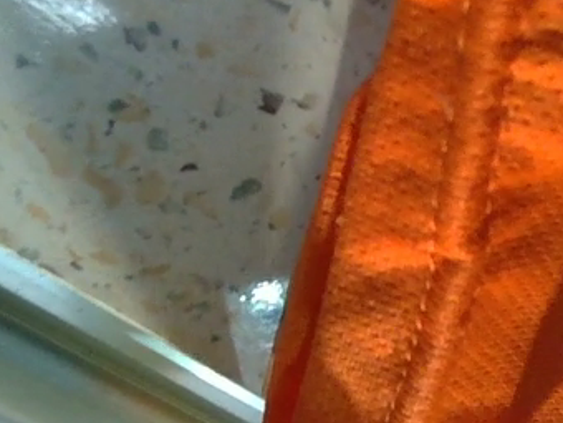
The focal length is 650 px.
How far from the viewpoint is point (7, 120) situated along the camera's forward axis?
2.75 inches

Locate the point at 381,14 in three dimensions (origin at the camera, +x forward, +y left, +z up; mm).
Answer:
(64, -10, 20)

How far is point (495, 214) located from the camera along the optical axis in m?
0.07

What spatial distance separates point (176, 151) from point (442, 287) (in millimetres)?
34

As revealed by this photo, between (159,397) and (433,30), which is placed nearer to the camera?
(433,30)

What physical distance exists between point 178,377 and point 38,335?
1.8 centimetres

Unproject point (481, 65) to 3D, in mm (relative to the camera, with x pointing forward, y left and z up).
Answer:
(65, -21, 15)

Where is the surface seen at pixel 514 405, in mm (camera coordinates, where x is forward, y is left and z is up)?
(87, -33, -27)

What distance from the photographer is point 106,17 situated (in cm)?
6.5

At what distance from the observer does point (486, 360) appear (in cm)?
8.3

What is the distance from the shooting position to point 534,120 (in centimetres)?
6.7

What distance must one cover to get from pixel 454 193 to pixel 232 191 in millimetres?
25

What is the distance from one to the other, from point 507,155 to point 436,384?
31 mm

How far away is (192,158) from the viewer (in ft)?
0.24

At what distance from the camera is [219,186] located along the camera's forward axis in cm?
7.3

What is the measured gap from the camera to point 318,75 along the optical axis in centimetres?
6.7

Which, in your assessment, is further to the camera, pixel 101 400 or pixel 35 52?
pixel 101 400

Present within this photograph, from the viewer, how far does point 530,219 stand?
0.07m

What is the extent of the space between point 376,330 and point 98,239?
3.4cm

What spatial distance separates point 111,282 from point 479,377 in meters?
0.05
